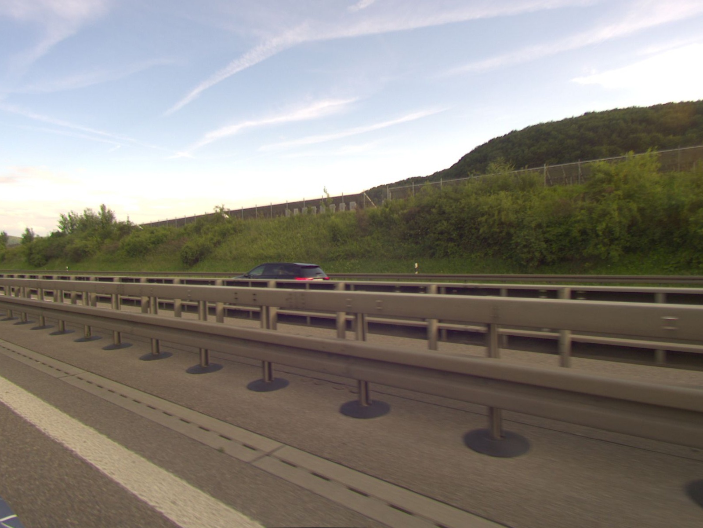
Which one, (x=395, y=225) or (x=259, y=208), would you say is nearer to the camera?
(x=395, y=225)

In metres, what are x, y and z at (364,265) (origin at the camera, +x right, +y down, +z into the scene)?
(0.90, 0.06, 32.38)

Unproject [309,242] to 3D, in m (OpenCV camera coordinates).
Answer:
(-3.80, -1.86, 38.56)

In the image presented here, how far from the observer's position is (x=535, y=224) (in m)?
24.4

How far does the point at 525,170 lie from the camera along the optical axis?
28865 millimetres

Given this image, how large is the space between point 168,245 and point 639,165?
1907 inches

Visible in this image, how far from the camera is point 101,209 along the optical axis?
72.3 metres

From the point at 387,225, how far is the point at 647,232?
16582mm

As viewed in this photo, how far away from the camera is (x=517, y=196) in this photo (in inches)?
1098

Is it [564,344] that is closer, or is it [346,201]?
[564,344]

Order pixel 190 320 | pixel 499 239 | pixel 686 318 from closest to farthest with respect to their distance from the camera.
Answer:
pixel 686 318
pixel 190 320
pixel 499 239

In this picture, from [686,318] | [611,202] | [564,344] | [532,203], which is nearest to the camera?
[686,318]

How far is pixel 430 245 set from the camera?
29.3 m

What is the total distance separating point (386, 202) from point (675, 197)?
56.6 ft

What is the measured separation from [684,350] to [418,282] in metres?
2.41

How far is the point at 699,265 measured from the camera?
67.5 ft

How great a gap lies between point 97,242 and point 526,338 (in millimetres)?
74225

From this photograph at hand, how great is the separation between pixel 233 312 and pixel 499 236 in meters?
21.7

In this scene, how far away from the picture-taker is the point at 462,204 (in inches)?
1150

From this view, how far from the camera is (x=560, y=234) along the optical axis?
79.2ft

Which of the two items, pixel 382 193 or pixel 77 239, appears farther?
pixel 77 239

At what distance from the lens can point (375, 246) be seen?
33064 mm

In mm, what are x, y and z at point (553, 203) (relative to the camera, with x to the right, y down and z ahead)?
(11319, -3280, 25613)
